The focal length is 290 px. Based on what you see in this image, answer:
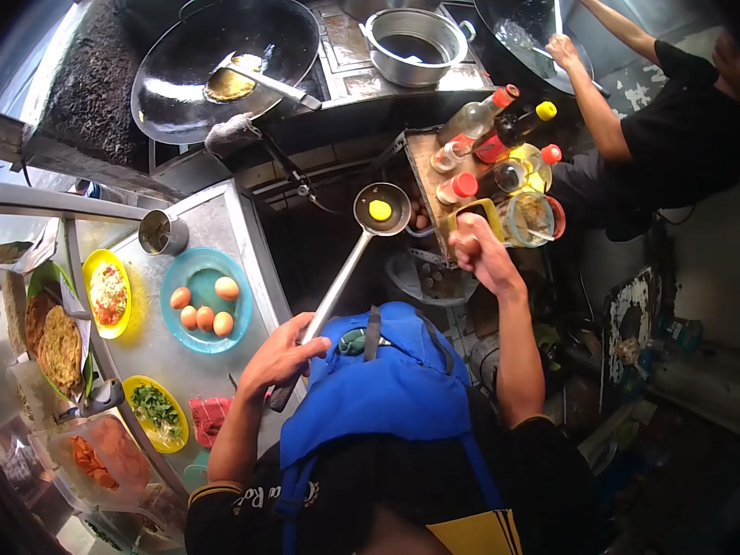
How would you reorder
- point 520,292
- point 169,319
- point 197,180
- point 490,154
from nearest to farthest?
point 520,292 → point 169,319 → point 490,154 → point 197,180

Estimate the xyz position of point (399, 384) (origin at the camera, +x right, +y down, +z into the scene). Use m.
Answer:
(0.039, 0.141, 0.356)

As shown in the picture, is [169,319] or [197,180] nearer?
[169,319]

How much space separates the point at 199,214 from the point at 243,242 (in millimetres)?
129

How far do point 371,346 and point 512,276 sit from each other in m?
0.256

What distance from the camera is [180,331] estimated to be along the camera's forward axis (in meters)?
0.509

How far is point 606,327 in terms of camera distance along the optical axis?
0.676m

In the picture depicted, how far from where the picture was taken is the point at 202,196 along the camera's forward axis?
20.83 inches

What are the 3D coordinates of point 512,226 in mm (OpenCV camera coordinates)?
(293, -107, 527)

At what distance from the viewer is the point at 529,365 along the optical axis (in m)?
0.371

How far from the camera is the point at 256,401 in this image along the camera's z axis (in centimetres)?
34.6

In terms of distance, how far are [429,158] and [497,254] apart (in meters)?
0.341

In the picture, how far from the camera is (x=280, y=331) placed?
38.1cm

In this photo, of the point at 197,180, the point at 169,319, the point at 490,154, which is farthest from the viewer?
the point at 197,180

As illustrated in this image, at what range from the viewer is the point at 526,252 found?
145.4 centimetres

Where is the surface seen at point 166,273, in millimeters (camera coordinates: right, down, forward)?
(-435, -11, 495)

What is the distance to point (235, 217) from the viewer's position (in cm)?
53.9

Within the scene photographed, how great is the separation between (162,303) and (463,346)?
4.558 feet

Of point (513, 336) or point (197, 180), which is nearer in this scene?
point (513, 336)

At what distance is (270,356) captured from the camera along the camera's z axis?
350 millimetres

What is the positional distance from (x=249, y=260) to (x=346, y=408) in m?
0.377

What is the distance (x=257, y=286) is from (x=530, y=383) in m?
0.532
